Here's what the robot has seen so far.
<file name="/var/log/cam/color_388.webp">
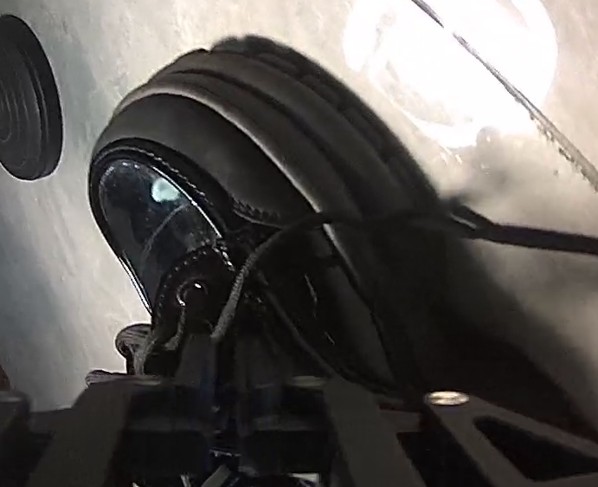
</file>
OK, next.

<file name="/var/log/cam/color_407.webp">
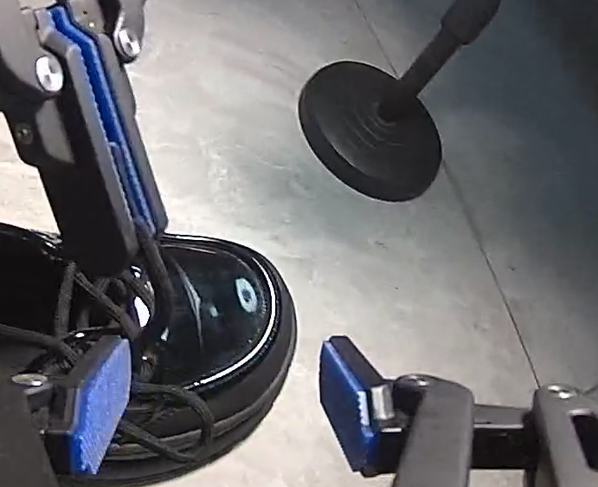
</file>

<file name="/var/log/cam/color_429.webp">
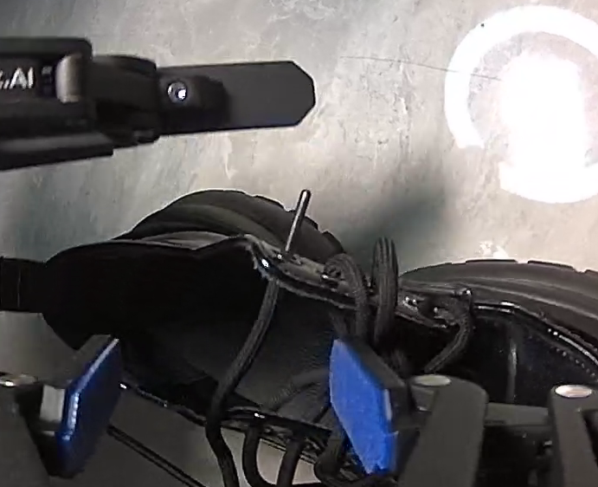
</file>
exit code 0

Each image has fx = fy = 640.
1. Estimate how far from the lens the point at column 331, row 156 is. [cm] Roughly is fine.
29 cm
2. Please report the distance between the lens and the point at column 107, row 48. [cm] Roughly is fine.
37 cm
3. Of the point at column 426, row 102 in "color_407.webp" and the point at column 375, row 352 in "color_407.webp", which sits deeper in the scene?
The point at column 426, row 102 in "color_407.webp"
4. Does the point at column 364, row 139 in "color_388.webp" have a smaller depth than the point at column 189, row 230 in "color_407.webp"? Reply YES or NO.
YES
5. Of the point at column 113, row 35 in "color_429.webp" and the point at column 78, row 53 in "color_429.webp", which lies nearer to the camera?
The point at column 78, row 53 in "color_429.webp"
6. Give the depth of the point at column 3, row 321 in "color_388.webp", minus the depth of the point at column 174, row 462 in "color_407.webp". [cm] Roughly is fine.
34 cm
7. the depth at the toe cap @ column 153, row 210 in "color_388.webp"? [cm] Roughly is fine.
22 cm
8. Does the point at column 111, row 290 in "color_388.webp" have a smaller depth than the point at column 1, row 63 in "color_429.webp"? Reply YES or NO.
NO
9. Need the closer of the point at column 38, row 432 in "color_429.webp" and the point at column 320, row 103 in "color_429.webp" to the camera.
The point at column 38, row 432 in "color_429.webp"
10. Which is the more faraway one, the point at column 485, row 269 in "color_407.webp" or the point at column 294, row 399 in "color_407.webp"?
The point at column 485, row 269 in "color_407.webp"
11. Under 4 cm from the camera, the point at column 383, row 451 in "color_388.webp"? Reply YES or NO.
NO
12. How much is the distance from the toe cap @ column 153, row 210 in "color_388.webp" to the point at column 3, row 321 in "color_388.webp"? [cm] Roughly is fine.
48 cm
